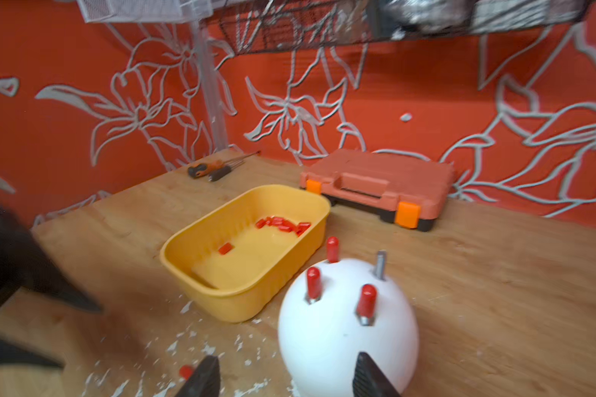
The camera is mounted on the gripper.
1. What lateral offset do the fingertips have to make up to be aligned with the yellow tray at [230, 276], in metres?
Estimate: 0.088 m left.
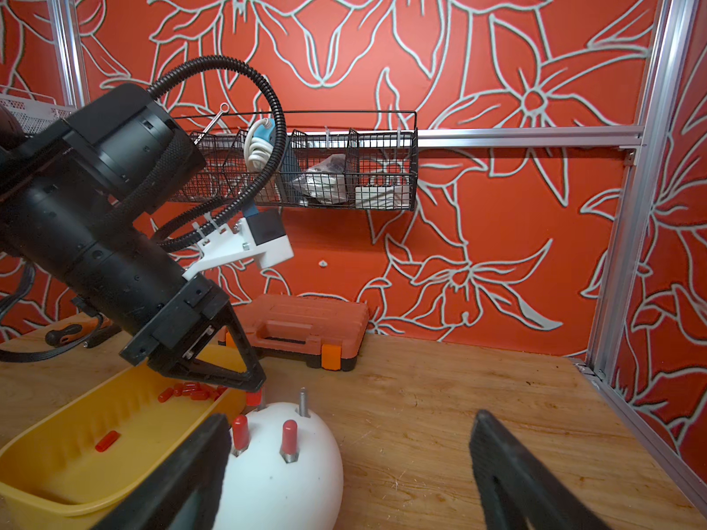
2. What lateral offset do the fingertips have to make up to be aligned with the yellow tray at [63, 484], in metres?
Estimate: 0.311 m left.
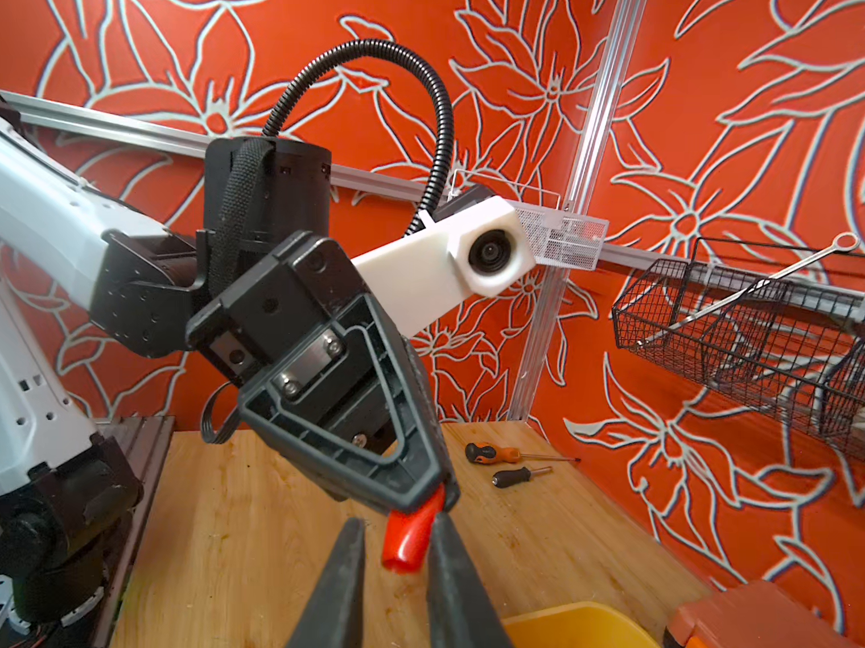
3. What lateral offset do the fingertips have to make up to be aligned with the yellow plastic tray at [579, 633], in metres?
Estimate: 0.184 m right.
